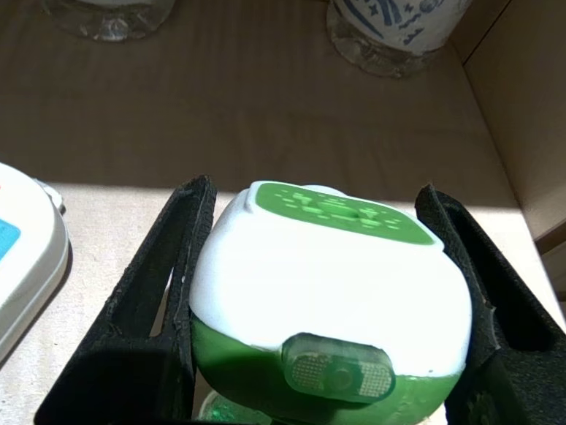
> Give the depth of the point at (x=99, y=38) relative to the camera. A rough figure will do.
That's 0.23 m.
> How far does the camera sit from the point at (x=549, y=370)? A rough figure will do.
0.07 m.
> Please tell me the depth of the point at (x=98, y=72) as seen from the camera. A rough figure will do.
Looks like 0.23 m.
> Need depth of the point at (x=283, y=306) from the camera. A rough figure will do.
Around 0.07 m.
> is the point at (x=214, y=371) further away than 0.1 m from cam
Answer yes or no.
No.
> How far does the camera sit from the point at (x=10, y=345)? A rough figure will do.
Its depth is about 0.15 m.
